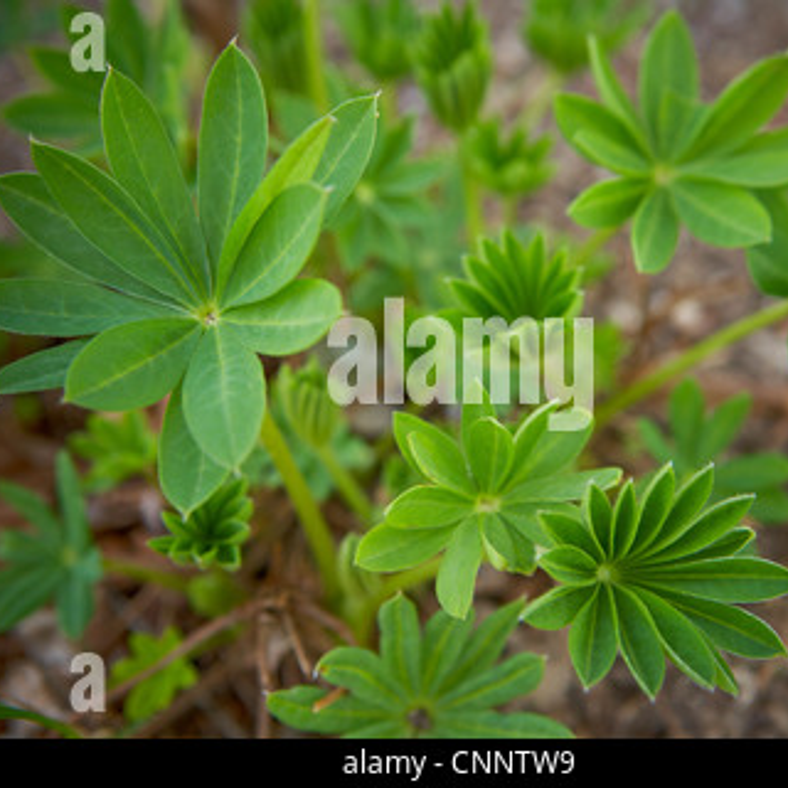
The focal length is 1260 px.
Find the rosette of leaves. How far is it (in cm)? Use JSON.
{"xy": [178, 267], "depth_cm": 26.8}
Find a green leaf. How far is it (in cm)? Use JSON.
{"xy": [50, 306], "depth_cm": 25.8}
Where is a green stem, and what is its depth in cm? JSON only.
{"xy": [693, 358], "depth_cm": 33.7}
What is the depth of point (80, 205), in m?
0.257
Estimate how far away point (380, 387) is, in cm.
39.8
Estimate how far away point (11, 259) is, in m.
0.397
